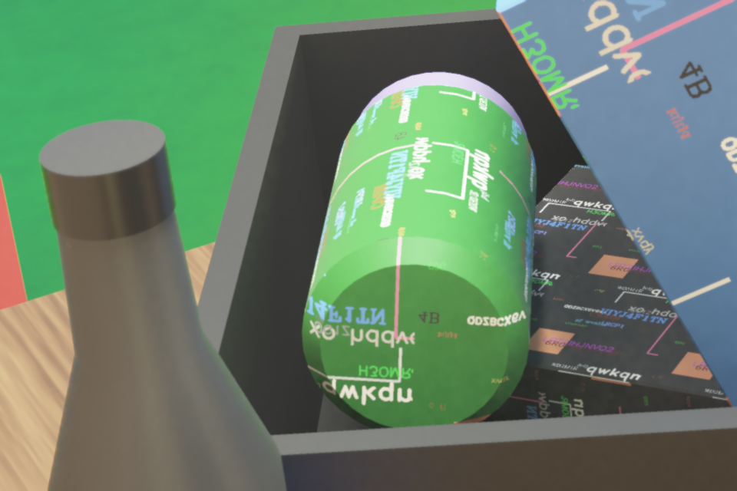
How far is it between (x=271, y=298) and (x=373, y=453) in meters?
0.163

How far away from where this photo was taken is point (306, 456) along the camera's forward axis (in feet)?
2.162

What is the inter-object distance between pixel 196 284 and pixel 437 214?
0.293m

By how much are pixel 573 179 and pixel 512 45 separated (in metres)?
0.059

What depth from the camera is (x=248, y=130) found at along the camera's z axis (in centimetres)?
84.7

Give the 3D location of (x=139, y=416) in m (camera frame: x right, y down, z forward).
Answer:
(-0.055, 0.041, 0.592)

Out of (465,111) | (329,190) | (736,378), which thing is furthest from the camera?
(329,190)

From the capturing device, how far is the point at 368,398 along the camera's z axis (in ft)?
2.410

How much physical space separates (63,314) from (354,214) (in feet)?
0.926

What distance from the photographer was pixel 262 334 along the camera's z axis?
79.0 cm

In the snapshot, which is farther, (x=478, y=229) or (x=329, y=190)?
(x=329, y=190)

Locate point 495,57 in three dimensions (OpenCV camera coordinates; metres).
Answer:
(0.047, -0.070, 0.915)

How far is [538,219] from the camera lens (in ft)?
2.841

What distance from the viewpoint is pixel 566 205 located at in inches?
34.34

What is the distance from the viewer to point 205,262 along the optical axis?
1.025 m

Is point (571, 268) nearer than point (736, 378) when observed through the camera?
No

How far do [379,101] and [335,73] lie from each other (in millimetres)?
100

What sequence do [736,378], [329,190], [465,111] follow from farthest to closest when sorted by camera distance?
[329,190] → [465,111] → [736,378]

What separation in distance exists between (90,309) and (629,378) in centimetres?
23.3

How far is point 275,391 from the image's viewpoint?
0.806m

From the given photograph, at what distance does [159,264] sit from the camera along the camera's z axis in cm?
58.2

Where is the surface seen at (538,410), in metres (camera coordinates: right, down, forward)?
(0.054, 0.053, 0.786)

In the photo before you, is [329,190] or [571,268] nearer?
[571,268]
